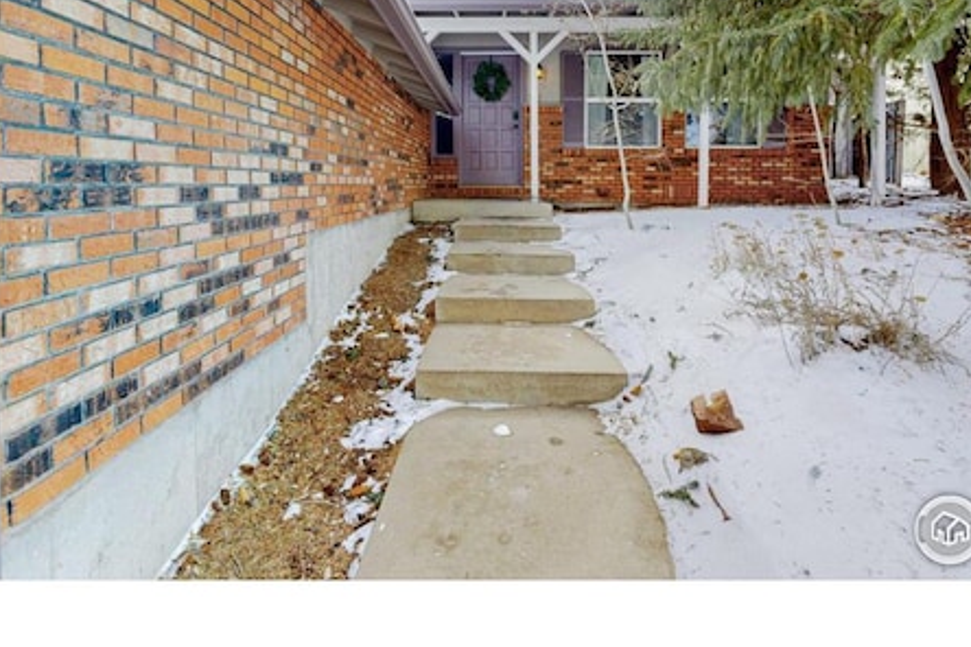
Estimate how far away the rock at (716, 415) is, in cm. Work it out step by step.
Edges: (693, 419), (735, 409)
Real size ≈ 18.9 cm
Apparent size = √((735 − 693)² + (419 − 409)²) = 43 px
Focal length ≈ 540 px
Distance = focal length × real size ÷ apparent size = 540 × 18.9 ÷ 43 = 237.3 cm
